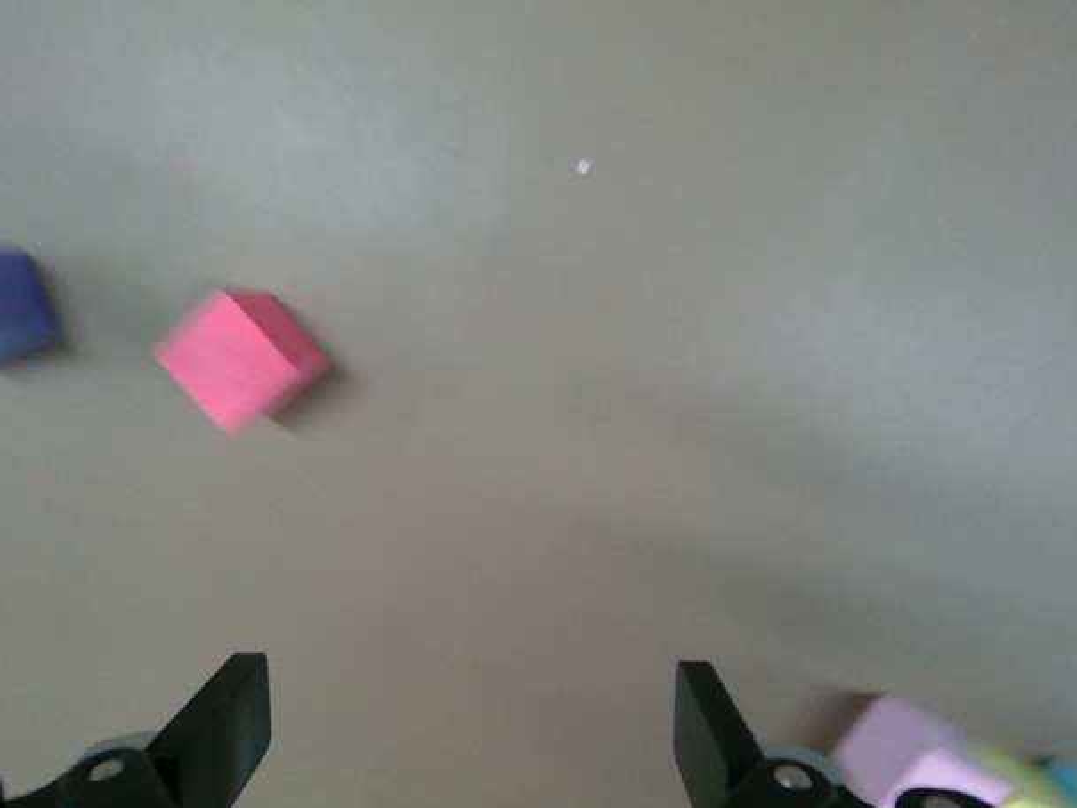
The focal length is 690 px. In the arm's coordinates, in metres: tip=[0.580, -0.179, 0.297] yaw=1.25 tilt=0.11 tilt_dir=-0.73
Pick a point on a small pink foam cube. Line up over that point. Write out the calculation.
Small pink foam cube: pixel (239, 355)
Going straight down, the gripper lands at: (520, 444)
Offset right in the image ≈ -0.160 m
Offset up in the image ≈ 0.066 m
Image right, in the arm's axes = (cos(yaw), sin(yaw)) = (cos(1.25), sin(1.25)) = (0.315, 0.949)
Image up, in the arm's axes = (-sin(yaw), cos(yaw)) = (-0.949, 0.315)
Move = offset right × image right + offset up × image up = -0.160 × (0.315, 0.949) + 0.066 × (-0.949, 0.315) = (-0.113, -0.131) m
New position = tip + move = (0.580, -0.179) + (-0.113, -0.131) = (0.467, -0.310) m
Length of the move = √((-0.113)² + (-0.131)²) = 0.173 m
Already lined up (within 0.02 m)? 0.173 ≥ 0.02, so no
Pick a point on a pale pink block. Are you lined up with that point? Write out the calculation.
Pale pink block: pixel (899, 748)
Going straight down, the gripper lands at: (520, 444)
Offset right in the image ≈ 0.248 m
Offset up in the image ≈ -0.197 m
Image right, in the arm's axes = (cos(yaw), sin(yaw)) = (cos(1.25), sin(1.25)) = (0.315, 0.949)
Image up, in the arm's axes = (-sin(yaw), cos(yaw)) = (-0.949, 0.315)
Move = offset right × image right + offset up × image up = 0.248 × (0.315, 0.949) + (-0.197) × (-0.949, 0.315) = (0.265, 0.173) m
New position = tip + move = (0.580, -0.179) + (0.265, 0.173) = (0.845, -0.006) m
Length of the move = √(0.265² + 0.173²) = 0.316 m
Lined up (within 0.02 m)? 0.316 ≥ 0.02, so no
